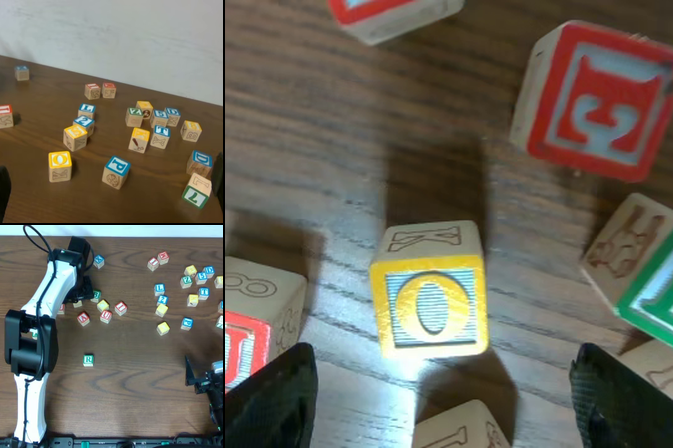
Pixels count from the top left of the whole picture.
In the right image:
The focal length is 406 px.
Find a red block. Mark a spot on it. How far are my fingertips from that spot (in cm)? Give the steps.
Where the fingertips would meet: pixel (437, 367), depth ~ 9.5 cm
Red block: pixel (600, 100), depth ~ 8.9 cm
Ahead = object depth - fingertip depth = 8.9 - 9.5 = -0.6 cm
Right of the fingertips ~ 3.6 cm
Down from the fingertips ~ -6.1 cm
Total distance = sqrt(ahead**2 + right**2 + down**2) = sqrt((-0.6)**2 + 3.6**2 + (-6.1)**2) = 7.1 cm
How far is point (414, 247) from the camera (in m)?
0.11
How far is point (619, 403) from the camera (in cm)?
6.9
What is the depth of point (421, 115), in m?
0.12
